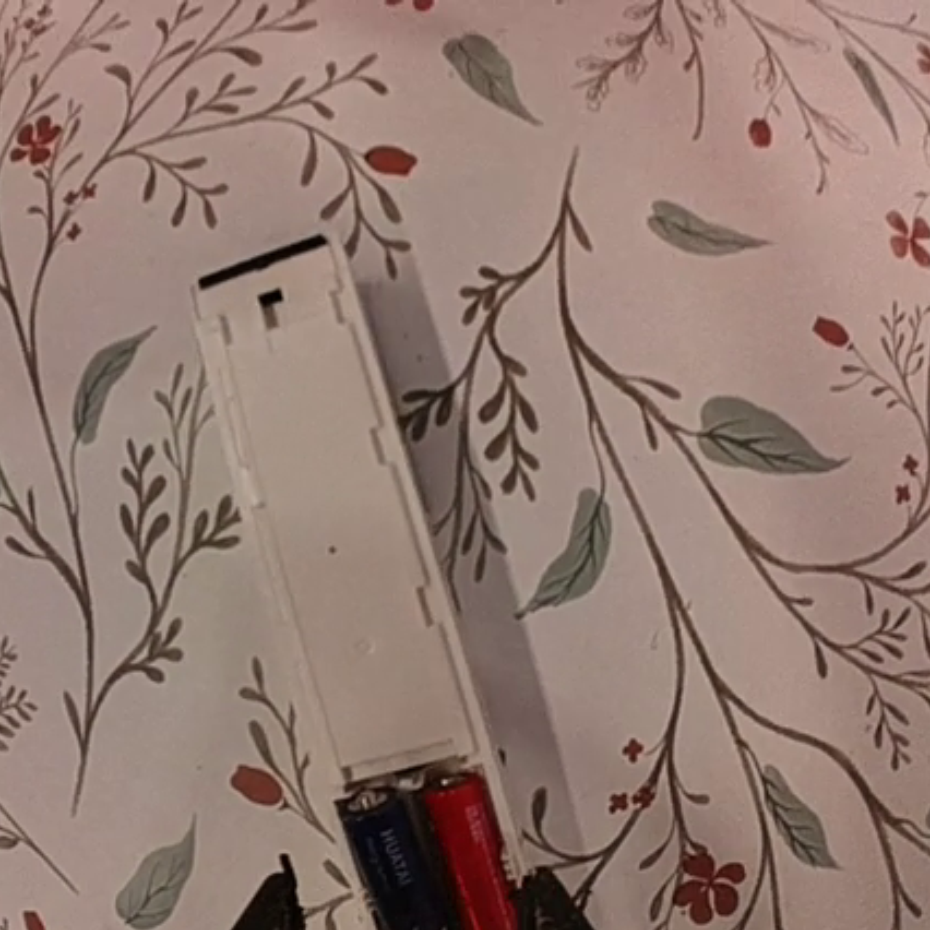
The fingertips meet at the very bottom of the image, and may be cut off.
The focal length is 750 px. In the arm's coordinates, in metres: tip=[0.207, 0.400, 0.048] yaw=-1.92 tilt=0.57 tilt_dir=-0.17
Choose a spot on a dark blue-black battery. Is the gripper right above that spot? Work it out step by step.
Dark blue-black battery: pixel (402, 883)
Spot straight below the gripper: (419, 864)
Offset right in the image ≈ -0.003 m
Offset up in the image ≈ -0.003 m
Image right, in the arm's axes = (cos(yaw), sin(yaw)) = (cos(-1.92), sin(-1.92)) = (-0.342, -0.940)
Image up, in the arm's axes = (-sin(yaw), cos(yaw)) = (0.940, -0.342)
Move = offset right × image right + offset up × image up = -0.003 × (-0.342, -0.940) + (-0.003) × (0.940, -0.342) = (-0.002, 0.004) m
New position = tip + move = (0.207, 0.400) + (-0.002, 0.004) = (0.205, 0.404) m
Length of the move = √((-0.002)² + 0.004²) = 0.004 m
Lined up (within 0.02 m)? 0.004 < 0.02, so yes
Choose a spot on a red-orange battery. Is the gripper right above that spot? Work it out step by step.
Red-orange battery: pixel (455, 802)
Spot straight below the gripper: (419, 864)
Offset right in the image ≈ 0.005 m
Offset up in the image ≈ 0.009 m
Image right, in the arm's axes = (cos(yaw), sin(yaw)) = (cos(-1.92), sin(-1.92)) = (-0.342, -0.940)
Image up, in the arm's axes = (-sin(yaw), cos(yaw)) = (0.940, -0.342)
Move = offset right × image right + offset up × image up = 0.005 × (-0.342, -0.940) + 0.009 × (0.940, -0.342) = (0.007, -0.008) m
New position = tip + move = (0.207, 0.400) + (0.007, -0.008) = (0.214, 0.392) m
Length of the move = √(0.007² + (-0.008)²) = 0.011 m
Lined up (within 0.02 m)? 0.011 < 0.02, so yes
